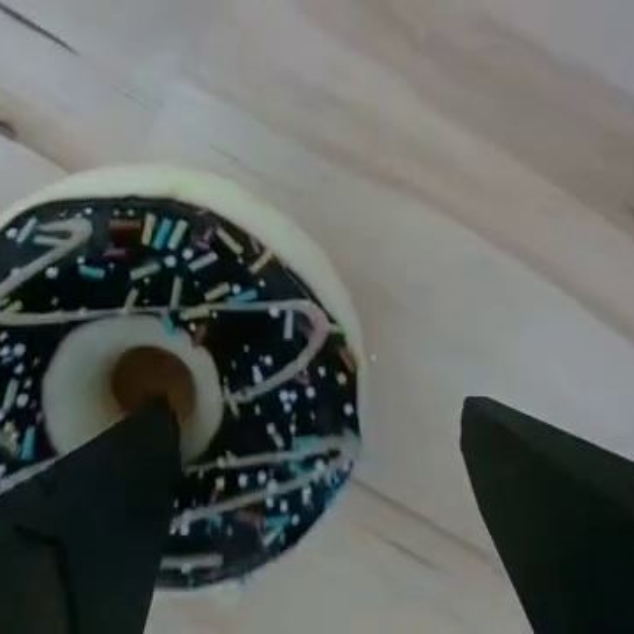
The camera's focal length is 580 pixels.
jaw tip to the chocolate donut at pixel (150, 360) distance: 0.035 m
